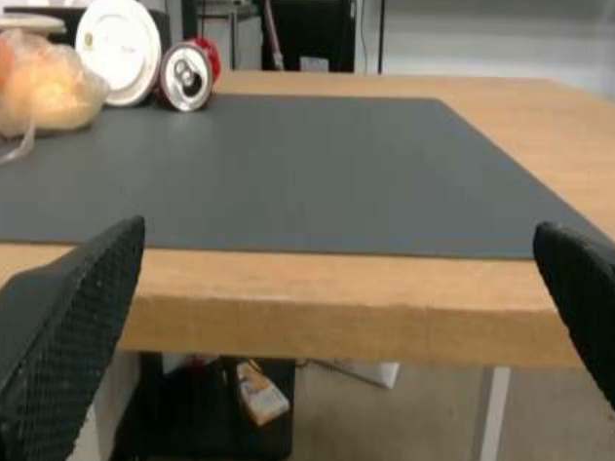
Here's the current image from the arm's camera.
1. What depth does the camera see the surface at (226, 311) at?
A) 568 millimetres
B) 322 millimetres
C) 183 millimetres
C
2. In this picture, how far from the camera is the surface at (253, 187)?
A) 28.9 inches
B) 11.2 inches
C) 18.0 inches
B
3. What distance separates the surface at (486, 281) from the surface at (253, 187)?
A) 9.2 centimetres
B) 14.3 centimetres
B
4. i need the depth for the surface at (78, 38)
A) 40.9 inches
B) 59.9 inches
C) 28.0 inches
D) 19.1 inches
D
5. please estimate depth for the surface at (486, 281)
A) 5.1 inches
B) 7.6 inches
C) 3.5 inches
B
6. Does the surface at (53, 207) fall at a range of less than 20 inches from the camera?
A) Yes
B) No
A
